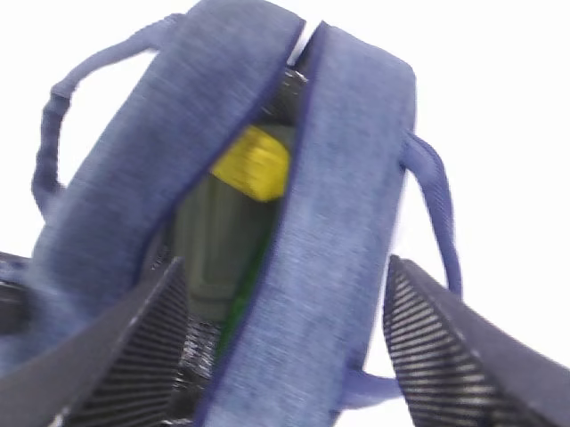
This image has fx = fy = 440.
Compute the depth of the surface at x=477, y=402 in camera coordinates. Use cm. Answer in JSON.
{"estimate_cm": 6.9}
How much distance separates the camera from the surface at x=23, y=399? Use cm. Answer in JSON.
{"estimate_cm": 6.1}
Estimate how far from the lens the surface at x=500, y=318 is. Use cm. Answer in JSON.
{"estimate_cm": 29.5}
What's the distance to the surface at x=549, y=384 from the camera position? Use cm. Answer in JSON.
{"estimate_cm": 6.6}
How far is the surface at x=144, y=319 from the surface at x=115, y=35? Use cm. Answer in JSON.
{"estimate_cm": 45.4}
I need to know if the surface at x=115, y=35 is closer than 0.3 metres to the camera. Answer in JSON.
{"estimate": false}
